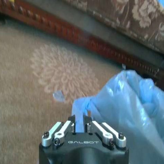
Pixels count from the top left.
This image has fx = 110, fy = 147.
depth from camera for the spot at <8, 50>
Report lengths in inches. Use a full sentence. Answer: In this image, the depth of the spot at <8, 50> is roughly 21.2 in.
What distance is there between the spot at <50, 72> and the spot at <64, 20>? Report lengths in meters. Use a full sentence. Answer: The actual distance between the spot at <50, 72> and the spot at <64, 20> is close to 0.267 m.
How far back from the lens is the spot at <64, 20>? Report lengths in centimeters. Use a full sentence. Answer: Relative to the camera, the spot at <64, 20> sits at a depth of 68.5 cm.
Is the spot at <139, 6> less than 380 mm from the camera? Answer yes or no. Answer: No.
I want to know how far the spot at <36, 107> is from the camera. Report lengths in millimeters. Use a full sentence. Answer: Measured from the camera, the spot at <36, 107> is 433 mm away.
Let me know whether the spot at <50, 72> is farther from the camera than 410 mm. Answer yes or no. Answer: Yes.
